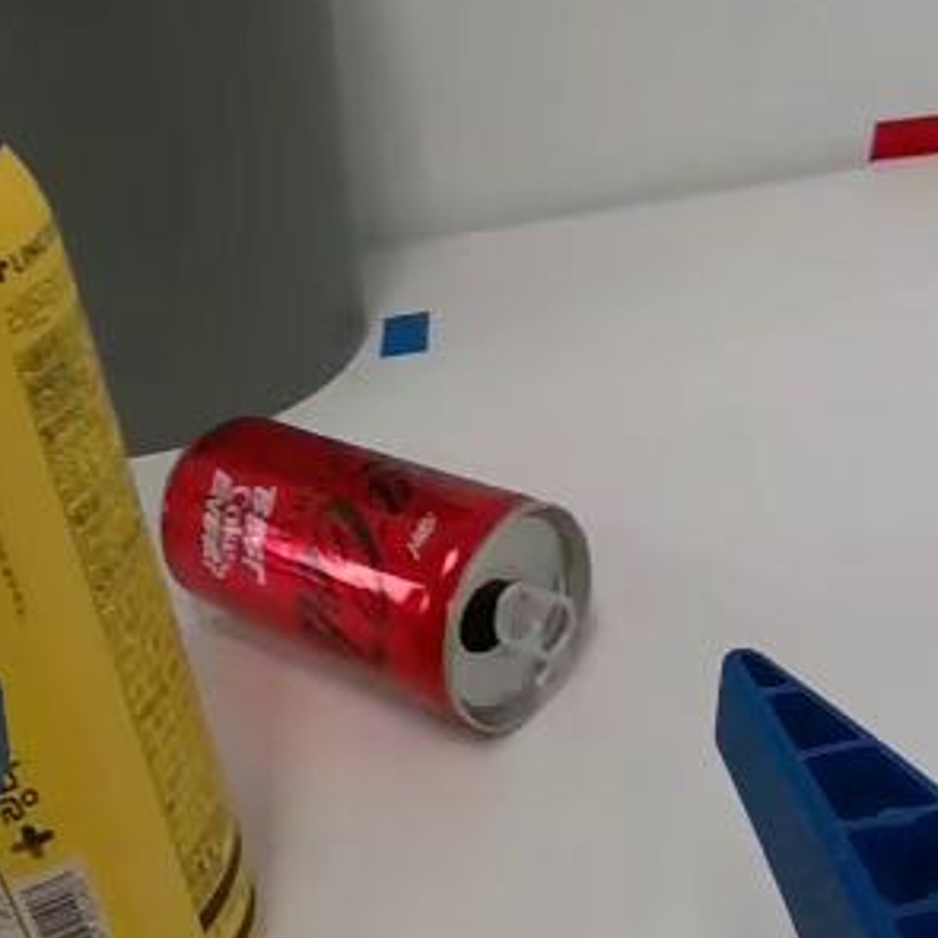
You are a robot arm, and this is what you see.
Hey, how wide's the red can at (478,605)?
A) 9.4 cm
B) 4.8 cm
B) 4.8 cm
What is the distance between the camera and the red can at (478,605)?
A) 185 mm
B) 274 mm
B) 274 mm
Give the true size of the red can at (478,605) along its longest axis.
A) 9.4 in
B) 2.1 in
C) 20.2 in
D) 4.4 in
D) 4.4 in
